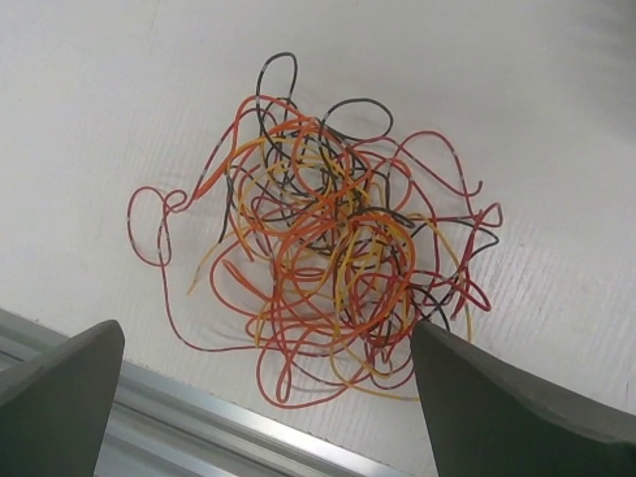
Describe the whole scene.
A tangled pile of thin red, orange, yellow and black wires or cords lies on a pale, flat surface. Two dark gripper fingers reach in from the bottom corners, and a silvery metal rail runs diagonally along the lower left. A soft shadow darkens the upper right corner.

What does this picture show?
It shows a messy tangle of thin, colourful wires or cords on a light surface, with two dark gripper fingers in the foreground and a metal rail at the lower left.

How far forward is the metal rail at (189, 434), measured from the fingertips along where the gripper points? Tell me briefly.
The metal rail at (189, 434): 38 millimeters.

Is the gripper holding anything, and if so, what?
No, it doesn't appear to hold anything.

